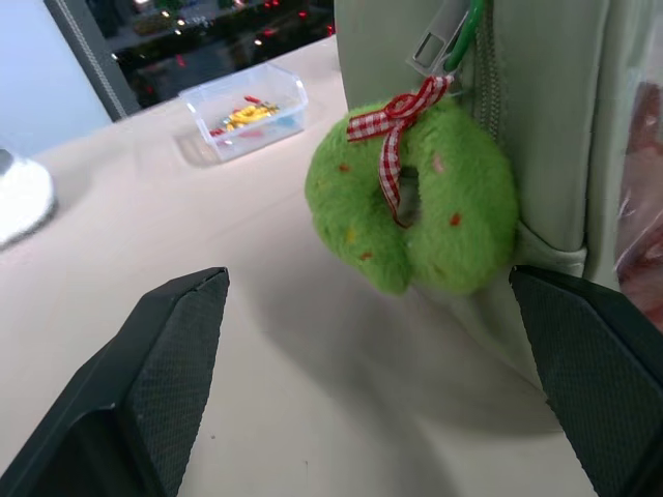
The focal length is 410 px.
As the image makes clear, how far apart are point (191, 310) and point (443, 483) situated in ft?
0.328

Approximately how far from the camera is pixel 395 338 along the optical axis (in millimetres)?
177

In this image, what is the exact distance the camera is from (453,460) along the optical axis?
0.131 m

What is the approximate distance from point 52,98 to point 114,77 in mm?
109

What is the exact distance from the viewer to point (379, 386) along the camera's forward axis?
0.523 ft

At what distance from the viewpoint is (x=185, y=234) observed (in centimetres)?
29.1

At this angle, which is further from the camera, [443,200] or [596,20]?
[443,200]

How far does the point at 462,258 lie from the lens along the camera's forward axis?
0.098 m

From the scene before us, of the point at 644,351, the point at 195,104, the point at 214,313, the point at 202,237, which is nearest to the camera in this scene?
the point at 644,351

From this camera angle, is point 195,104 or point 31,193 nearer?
point 31,193

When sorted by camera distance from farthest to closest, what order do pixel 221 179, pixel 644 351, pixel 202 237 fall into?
pixel 221 179 > pixel 202 237 > pixel 644 351

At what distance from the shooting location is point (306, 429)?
0.151 meters

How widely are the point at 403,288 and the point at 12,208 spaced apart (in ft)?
1.134

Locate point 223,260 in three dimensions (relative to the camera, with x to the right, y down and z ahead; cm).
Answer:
(-6.7, 0.7, 25.5)

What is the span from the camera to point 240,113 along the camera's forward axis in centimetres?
43.0

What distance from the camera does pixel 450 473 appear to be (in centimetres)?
12.8

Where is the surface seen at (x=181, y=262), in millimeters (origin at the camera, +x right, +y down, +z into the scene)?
(-96, 9, 262)

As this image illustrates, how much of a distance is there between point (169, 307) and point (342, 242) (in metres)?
0.062

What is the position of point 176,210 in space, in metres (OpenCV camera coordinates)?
(-0.123, -0.031, 0.324)

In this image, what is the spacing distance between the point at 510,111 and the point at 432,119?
1.8 cm

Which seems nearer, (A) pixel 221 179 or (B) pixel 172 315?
(B) pixel 172 315

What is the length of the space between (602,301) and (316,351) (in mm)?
127

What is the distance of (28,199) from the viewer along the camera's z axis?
0.331 m
